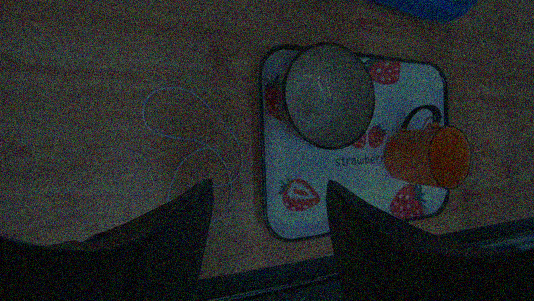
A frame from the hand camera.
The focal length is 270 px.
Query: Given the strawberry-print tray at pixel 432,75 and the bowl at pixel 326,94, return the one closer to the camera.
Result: bowl
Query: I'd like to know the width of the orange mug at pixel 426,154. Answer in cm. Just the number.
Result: 11.5
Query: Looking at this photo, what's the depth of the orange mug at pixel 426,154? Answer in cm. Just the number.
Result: 36.3
